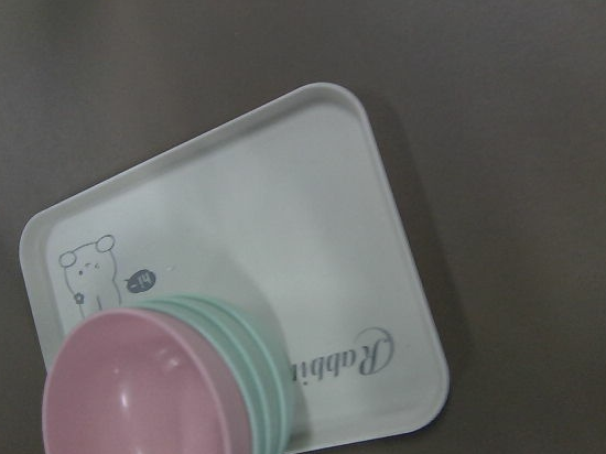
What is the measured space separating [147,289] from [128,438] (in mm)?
104

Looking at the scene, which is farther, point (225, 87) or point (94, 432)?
point (225, 87)

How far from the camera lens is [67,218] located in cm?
40.4

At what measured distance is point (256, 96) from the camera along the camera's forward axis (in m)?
0.343

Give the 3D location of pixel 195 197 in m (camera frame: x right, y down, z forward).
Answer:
(-0.076, -0.021, 0.360)

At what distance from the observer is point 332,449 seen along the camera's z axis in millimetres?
324

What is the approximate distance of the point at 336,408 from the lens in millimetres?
322

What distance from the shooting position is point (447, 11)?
0.297 metres

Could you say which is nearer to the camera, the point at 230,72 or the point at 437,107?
the point at 437,107

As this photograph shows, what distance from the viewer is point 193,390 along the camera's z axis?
0.323 m

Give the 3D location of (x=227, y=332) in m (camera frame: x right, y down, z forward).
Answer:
(-0.039, 0.055, 0.264)

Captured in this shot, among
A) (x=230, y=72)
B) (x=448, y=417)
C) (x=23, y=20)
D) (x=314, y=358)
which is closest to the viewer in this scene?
(x=448, y=417)

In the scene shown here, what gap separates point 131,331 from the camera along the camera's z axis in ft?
0.946

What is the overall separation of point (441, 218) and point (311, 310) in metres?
0.100

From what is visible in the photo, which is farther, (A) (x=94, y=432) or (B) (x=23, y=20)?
(B) (x=23, y=20)

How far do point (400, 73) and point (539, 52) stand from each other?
3.02 inches

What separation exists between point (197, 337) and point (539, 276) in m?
0.186

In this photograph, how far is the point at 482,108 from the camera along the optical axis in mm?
290

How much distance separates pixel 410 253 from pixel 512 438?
0.383 ft

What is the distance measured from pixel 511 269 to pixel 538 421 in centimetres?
8.5

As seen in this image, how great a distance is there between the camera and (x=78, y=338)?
11.08 inches

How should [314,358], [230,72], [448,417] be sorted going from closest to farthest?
[448,417] → [314,358] → [230,72]

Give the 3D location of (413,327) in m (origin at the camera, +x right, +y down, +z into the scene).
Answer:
(0.066, 0.060, 0.303)
